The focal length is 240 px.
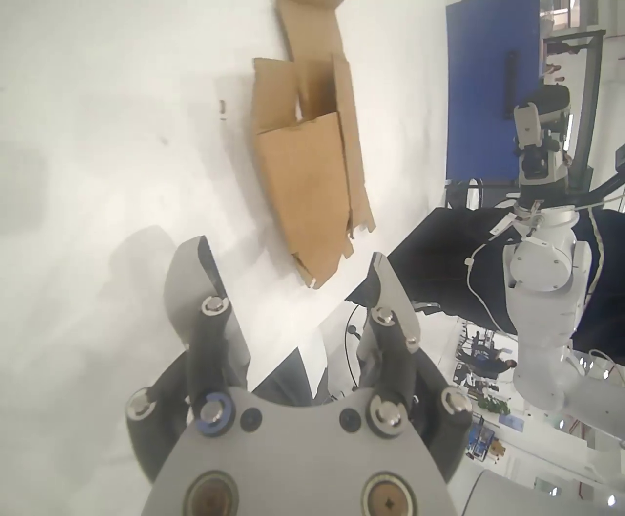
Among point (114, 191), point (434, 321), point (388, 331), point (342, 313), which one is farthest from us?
point (434, 321)

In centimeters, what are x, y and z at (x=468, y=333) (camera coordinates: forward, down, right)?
(552.8, 182.2, 403.1)

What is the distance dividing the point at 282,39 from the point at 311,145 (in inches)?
3.25

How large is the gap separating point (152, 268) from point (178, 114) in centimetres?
8.7

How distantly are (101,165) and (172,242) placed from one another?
0.161 feet

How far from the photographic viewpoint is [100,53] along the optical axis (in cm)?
9.5

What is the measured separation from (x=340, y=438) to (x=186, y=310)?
0.220 ft

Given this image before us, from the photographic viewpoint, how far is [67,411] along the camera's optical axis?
105 mm

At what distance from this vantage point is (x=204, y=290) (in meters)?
0.09

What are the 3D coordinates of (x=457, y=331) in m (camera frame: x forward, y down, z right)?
(5.229, 1.670, 3.538)

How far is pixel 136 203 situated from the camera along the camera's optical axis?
0.12 m

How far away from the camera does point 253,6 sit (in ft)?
0.47

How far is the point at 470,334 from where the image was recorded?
5524 millimetres

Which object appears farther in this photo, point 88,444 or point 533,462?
point 533,462

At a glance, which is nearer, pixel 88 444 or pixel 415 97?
pixel 88 444

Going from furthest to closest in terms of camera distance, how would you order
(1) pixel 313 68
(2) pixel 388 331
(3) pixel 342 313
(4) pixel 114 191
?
(3) pixel 342 313 > (1) pixel 313 68 > (4) pixel 114 191 > (2) pixel 388 331

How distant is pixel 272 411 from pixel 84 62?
0.16 m

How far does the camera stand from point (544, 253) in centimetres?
31.1

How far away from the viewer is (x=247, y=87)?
0.493 ft

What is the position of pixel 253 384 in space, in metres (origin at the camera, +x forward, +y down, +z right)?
(0.197, 0.108, -0.043)

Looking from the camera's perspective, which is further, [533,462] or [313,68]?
[533,462]

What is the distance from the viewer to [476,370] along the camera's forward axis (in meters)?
5.44

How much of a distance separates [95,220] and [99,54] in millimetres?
76
